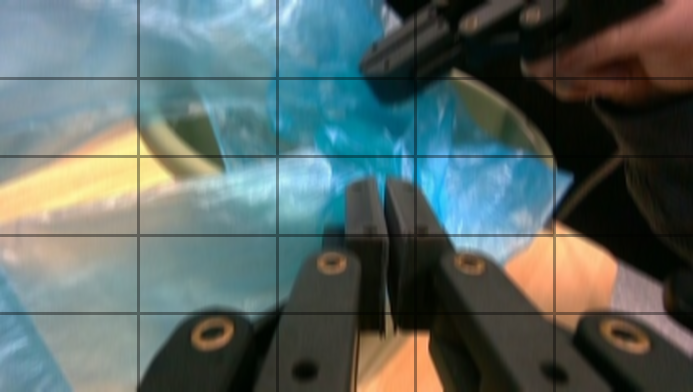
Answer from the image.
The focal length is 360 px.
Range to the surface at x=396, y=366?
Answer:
28.7 cm
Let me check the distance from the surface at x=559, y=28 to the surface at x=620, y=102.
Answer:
10.1 cm
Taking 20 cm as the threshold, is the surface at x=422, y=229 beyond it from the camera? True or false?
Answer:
false
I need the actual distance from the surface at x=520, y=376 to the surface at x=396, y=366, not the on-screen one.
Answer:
26.6 cm
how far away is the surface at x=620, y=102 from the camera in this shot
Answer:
20.2 cm
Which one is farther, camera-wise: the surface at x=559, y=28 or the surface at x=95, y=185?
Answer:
the surface at x=95, y=185
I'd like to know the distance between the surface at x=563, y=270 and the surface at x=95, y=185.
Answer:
52.8 cm
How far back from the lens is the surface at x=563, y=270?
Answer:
40.8 cm
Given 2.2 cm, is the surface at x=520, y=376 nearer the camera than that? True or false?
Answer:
false
